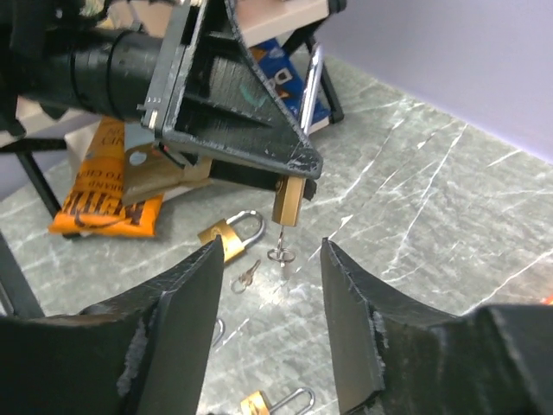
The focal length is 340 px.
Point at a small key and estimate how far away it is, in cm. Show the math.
Position in the image: (238, 285)
Edge pixels: (233, 291), (259, 265)
Span in the image = sqrt((259 - 233)**2 + (291 - 265)**2) = 37 px
Physical span ~ 5.3 cm
Distance = focal length * physical span / span in the image = 340 * 5.3 / 37 = 48.7 cm
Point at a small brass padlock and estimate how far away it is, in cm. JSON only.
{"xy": [233, 245], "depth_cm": 50.4}
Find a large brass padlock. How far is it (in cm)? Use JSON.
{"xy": [256, 398], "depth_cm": 40.2}
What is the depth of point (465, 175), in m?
0.535
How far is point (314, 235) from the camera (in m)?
0.513
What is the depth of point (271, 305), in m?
0.466
